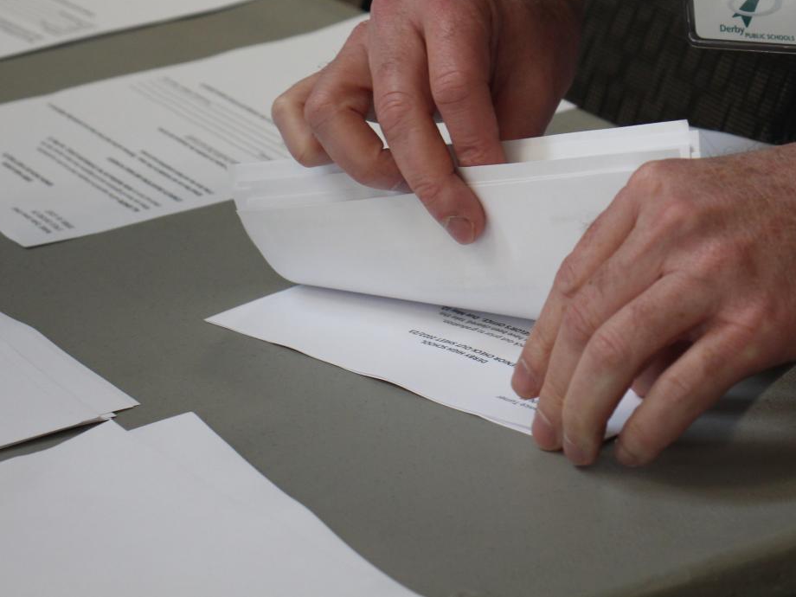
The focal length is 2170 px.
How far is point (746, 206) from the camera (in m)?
0.733
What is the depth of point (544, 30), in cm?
91.8
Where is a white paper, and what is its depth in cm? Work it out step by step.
Pixel: (420, 251)
Endpoints: (261, 251), (755, 145)
Apparent size = sqrt((755 - 261)^2 + (251 - 145)^2) = 505 px
Real size ≈ 18.8 cm
Depth = focal length * real size / apparent size = 2170 * 18.8 / 505 = 80.8 cm
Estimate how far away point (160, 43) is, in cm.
110.4
